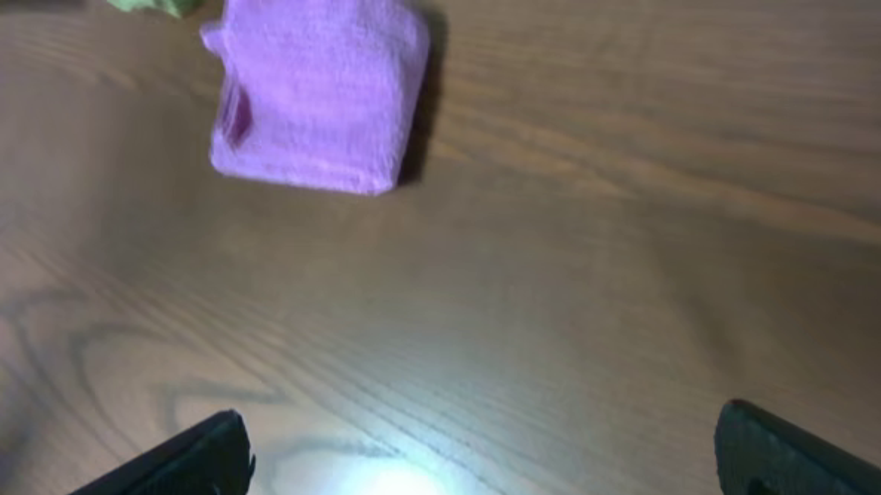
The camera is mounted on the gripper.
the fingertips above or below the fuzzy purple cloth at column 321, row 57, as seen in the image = Below.
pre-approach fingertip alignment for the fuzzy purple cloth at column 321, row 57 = 9.5 cm left, then 6.5 cm up.
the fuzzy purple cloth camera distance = 30.0 cm.
